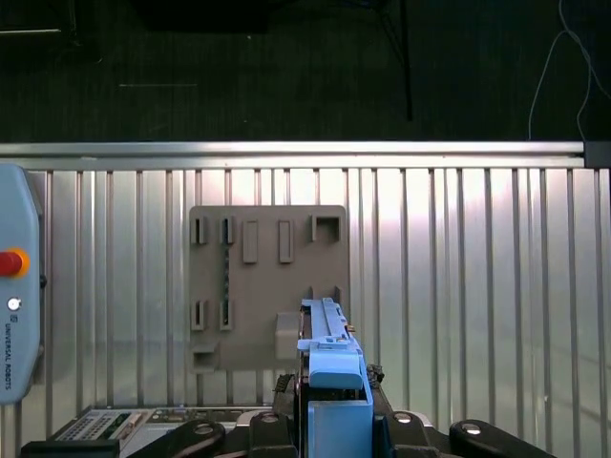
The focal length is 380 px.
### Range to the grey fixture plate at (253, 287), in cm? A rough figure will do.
Roughly 50 centimetres

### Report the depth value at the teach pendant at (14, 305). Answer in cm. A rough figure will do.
Roughly 45 centimetres

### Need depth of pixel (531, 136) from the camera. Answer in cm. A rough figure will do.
Roughly 137 centimetres

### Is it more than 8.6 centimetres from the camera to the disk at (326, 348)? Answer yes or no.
Yes

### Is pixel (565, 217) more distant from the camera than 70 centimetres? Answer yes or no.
No

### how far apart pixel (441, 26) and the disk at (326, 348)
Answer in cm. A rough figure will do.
Roughly 152 centimetres

